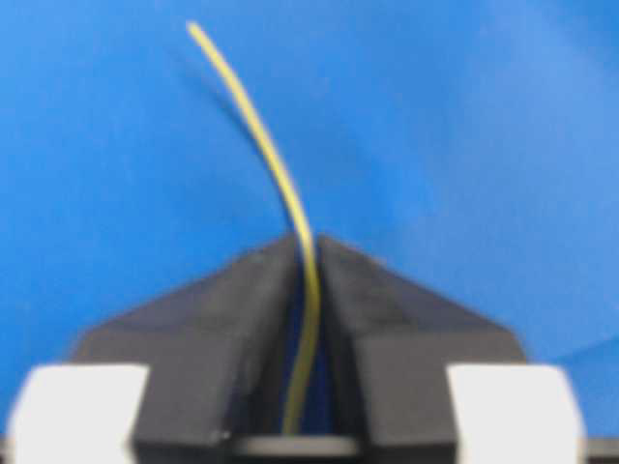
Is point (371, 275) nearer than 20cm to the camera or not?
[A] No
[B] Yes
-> B
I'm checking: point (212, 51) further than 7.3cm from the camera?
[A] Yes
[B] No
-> A
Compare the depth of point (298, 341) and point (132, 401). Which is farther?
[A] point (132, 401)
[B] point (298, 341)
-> B
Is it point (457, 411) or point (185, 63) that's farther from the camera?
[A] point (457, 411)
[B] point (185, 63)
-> B
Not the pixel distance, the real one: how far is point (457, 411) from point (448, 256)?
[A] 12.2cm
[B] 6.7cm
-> B
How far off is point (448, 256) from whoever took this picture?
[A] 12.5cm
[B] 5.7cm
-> A
